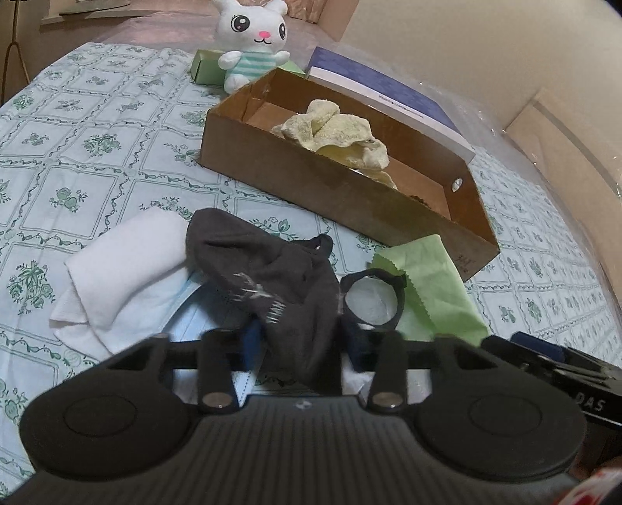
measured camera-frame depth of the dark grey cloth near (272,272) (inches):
6.4
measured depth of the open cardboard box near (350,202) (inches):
10.7
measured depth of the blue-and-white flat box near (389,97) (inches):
19.0
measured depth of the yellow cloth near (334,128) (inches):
11.5
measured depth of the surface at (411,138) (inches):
16.2
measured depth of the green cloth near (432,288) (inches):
8.4
